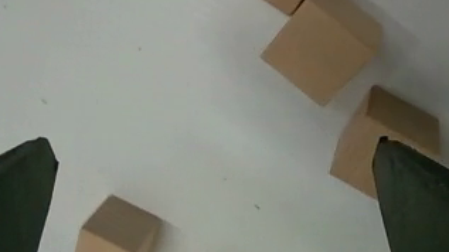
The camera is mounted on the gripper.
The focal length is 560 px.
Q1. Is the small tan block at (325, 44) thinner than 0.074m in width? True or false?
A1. true

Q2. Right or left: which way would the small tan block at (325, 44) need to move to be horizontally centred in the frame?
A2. left

